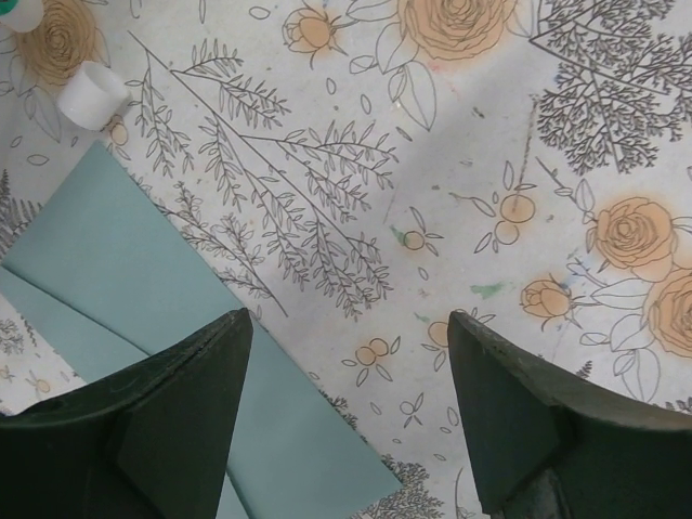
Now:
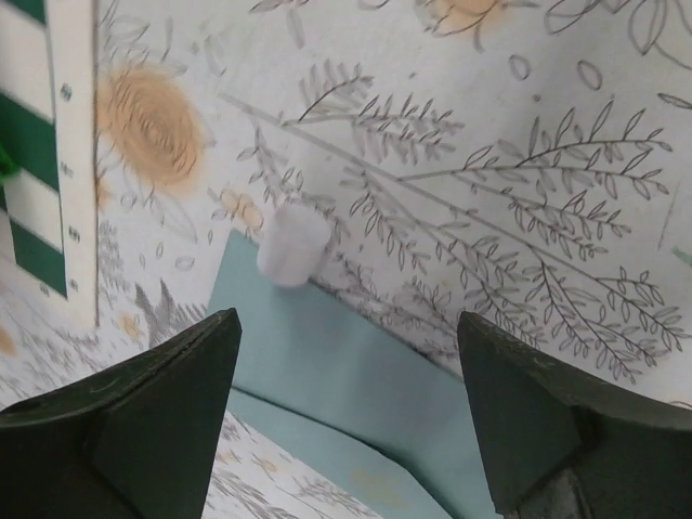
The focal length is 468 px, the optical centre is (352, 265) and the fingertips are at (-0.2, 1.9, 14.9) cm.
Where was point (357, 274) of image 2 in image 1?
[189, 202]
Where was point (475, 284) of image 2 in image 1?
[272, 227]
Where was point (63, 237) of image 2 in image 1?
out of view
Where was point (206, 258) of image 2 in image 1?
[61, 160]
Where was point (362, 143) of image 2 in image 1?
[223, 102]
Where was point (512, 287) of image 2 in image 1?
[295, 234]
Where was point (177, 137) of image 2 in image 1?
[77, 50]
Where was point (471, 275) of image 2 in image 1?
[271, 219]
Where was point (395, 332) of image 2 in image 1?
[205, 256]
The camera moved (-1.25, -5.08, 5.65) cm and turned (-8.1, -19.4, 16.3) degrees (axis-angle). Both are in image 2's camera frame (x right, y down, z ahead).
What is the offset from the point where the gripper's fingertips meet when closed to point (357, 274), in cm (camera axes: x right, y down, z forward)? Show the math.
Same point in image 1: (189, 202)
Lens distortion: small
Without the rotation = (189, 202) rotated by (8.1, 19.4, -16.3) degrees = (330, 164)
Shift in y = 164 - 274 = -110 px
Pixels from centre = 164 - 265 = -101 px
Depth = (focal length * move down - pixels from centre * move ahead) / shift = (468 * (-5.08) - (-101) * 5.65) / (-110) = (-2377.44 - (-570.65)) / (-110) = -1806.79 / (-110) = 16.4 cm
Right of the camera = (x - centre x) * depth / focal length = (357 - 352) * 16.4 / 468 = 0.2 cm
Down from the camera = (y - centre y) * depth / focal length = (274 - 265) * 16.4 / 468 = 0.3 cm
From the fingertips = (right, down, depth) - fingertips = (0.2, 0.3, 16.4) - (-0.2, 1.9, 14.9) = (0.4, -1.6, 1.5) cm
If I closed now, would that point be between the fingertips? no
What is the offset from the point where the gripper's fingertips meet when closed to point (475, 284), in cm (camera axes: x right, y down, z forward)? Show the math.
Same point in image 1: (272, 227)
Lens distortion: small
Without the rotation = (272, 227) rotated by (8.1, 19.4, -16.3) degrees = (413, 162)
Shift in y = 162 - 284 = -122 px
Pixels from centre = 162 - 265 = -103 px
Depth = (focal length * move down - pixels from centre * move ahead) / shift = (468 * (-5.08) - (-103) * 5.65) / (-122) = (-2377.44 - (-581.95)) / (-122) = -1795.49 / (-122) = 14.7 cm
Right of the camera = (x - centre x) * depth / focal length = (475 - 352) * 14.7 / 468 = 3.9 cm
Down from the camera = (y - centre y) * depth / focal length = (284 - 265) * 14.7 / 468 = 0.6 cm
From the fingertips = (right, down, depth) - fingertips = (3.9, 0.6, 14.7) - (-0.2, 1.9, 14.9) = (4.1, -1.3, -0.2) cm
If I closed now, would that point be between the fingertips? maybe
